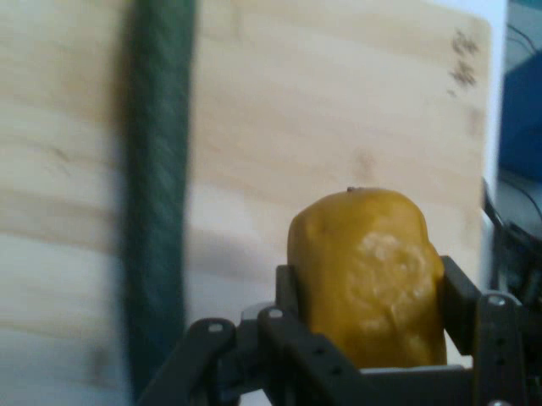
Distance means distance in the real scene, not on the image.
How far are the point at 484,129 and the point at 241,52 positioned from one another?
174mm

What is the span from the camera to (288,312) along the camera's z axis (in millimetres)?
134

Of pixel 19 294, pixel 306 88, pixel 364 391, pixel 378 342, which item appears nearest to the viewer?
pixel 364 391

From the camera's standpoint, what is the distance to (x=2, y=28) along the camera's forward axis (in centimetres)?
29.1

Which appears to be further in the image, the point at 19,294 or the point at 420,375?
the point at 19,294

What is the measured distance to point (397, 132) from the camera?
1.113 ft

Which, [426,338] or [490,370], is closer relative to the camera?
[490,370]

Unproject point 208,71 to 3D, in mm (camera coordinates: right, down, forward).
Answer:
(-39, -81, 316)

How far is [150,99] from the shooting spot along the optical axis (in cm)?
27.0

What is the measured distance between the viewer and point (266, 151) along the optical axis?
1.035ft

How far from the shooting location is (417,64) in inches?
13.83

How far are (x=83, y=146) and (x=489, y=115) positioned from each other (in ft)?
0.875

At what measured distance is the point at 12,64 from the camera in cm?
28.9

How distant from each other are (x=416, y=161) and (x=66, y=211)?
0.713 feet

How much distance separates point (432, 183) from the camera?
33.9cm

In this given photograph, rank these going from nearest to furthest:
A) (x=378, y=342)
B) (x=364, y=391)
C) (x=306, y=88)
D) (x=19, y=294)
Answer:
(x=364, y=391)
(x=378, y=342)
(x=19, y=294)
(x=306, y=88)

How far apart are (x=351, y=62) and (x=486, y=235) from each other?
0.148 metres

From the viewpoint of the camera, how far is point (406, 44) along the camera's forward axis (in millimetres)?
352

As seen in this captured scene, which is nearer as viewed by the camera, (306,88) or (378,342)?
(378,342)

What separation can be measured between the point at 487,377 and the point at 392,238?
6.5 centimetres

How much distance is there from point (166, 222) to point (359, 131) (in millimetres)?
143

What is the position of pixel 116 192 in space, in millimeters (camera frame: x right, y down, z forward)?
(-87, -6, 289)

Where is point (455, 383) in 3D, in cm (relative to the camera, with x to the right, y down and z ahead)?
(3.8, 3.8, 10.8)
